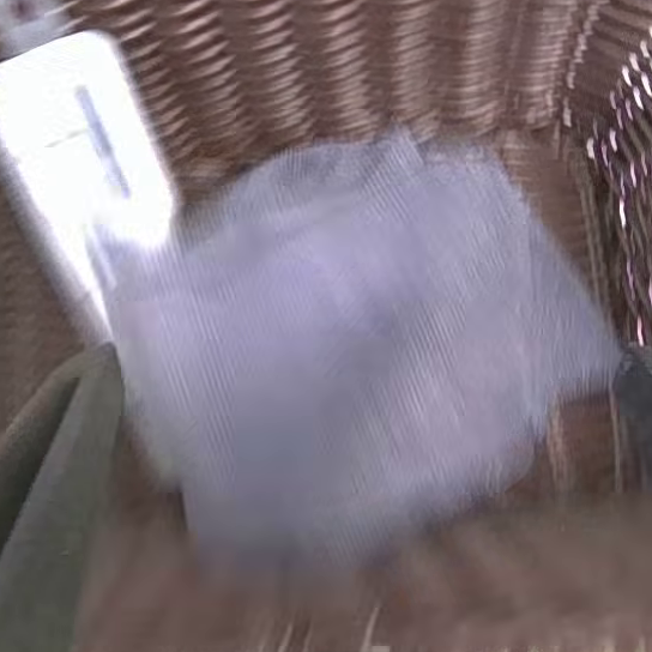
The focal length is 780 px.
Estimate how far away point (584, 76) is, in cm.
27.1
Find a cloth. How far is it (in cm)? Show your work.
Pixel: (348, 352)
Edge pixels: (146, 456), (549, 234)
Size in pixels = sqrt((549 - 146)^2 + (456 - 234)^2) = 460 px
True size ≈ 16.5 cm
Depth = focal length * true size / size in pixels = 780 * 16.5 / 460 = 28.0 cm
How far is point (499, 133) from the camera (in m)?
0.289
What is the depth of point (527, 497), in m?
0.262
